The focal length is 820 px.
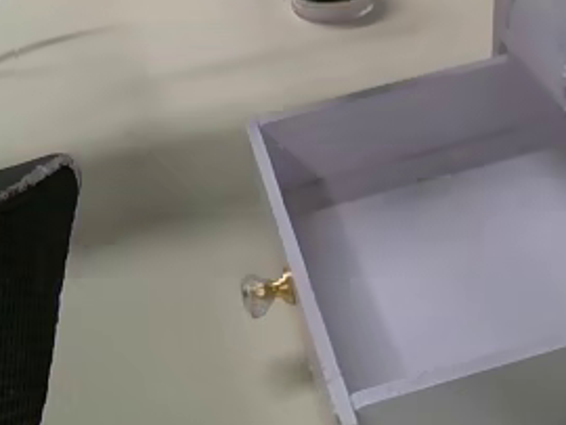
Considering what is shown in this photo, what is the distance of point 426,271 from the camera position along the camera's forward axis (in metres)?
0.33

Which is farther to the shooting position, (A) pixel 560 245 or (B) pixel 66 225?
(A) pixel 560 245

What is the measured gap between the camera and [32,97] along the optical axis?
1.497ft

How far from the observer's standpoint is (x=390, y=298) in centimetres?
31.9

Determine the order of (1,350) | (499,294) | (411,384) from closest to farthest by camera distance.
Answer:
1. (1,350)
2. (411,384)
3. (499,294)

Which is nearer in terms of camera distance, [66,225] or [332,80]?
[66,225]

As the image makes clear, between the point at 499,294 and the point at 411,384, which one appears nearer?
the point at 411,384

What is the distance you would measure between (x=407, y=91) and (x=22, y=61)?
259 millimetres

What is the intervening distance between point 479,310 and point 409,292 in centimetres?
2.7

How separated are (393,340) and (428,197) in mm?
69

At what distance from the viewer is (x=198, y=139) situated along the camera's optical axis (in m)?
0.41

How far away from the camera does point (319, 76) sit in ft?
1.45

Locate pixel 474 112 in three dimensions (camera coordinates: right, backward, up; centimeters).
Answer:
(8.0, -34.4, 4.2)

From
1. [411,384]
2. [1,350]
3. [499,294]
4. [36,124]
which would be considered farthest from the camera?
[36,124]

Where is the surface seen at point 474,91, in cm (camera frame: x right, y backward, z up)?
(7.9, -33.8, 5.0)

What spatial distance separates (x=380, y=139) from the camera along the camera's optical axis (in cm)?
34.2

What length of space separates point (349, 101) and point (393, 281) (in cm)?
7.2

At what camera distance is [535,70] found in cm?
30.8

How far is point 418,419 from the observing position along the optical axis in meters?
0.24

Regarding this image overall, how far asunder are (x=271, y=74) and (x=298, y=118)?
0.13 m

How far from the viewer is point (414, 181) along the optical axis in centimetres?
35.2

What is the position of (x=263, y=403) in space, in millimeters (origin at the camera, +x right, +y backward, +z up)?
(-7, -297, -65)

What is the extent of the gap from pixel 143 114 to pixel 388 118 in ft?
0.50
